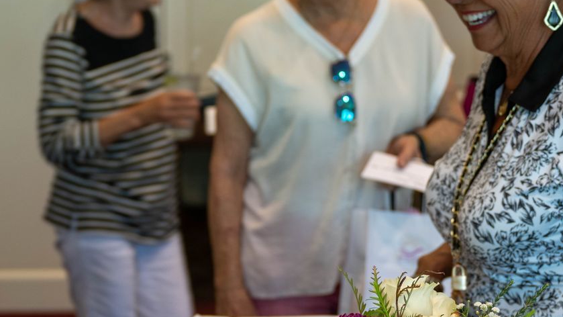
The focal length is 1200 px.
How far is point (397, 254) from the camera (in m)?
2.607
